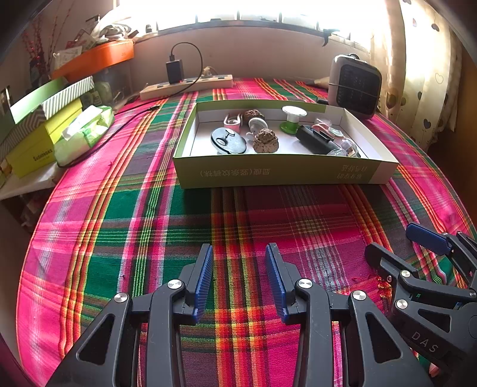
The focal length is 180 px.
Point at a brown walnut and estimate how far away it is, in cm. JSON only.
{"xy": [265, 140], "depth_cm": 17.8}
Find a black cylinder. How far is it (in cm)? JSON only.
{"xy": [316, 143], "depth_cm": 19.2}
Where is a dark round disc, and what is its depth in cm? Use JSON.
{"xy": [228, 141], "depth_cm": 18.5}
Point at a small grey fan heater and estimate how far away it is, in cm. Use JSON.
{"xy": [355, 86], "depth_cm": 25.6}
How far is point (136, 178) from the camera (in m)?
0.182
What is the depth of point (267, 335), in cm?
8.9
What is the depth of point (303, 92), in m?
0.406
